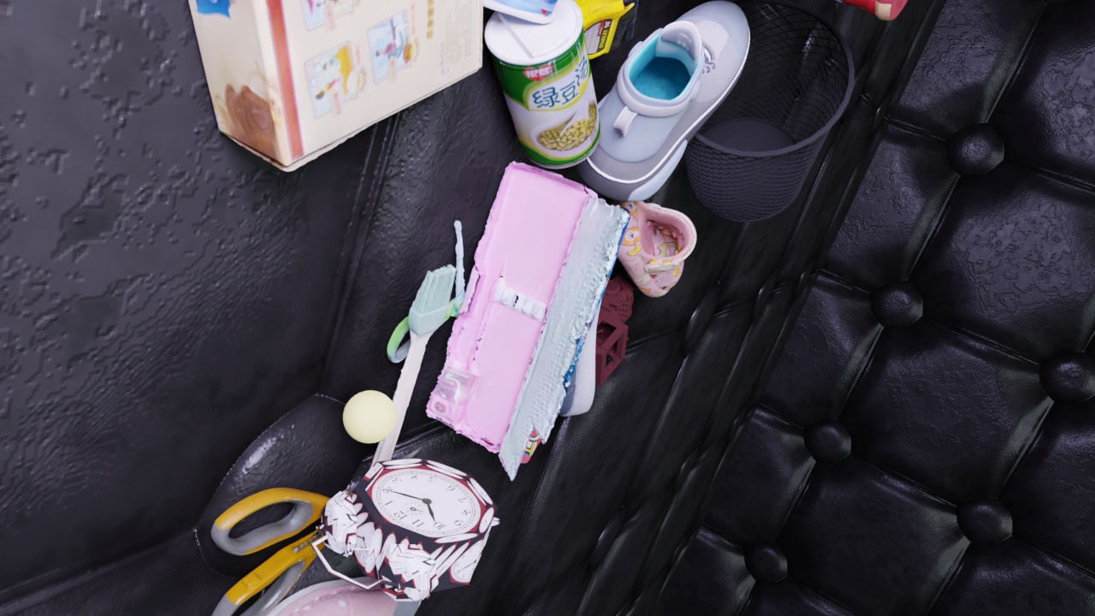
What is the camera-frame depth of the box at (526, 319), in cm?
62.0
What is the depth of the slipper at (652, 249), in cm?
90.0
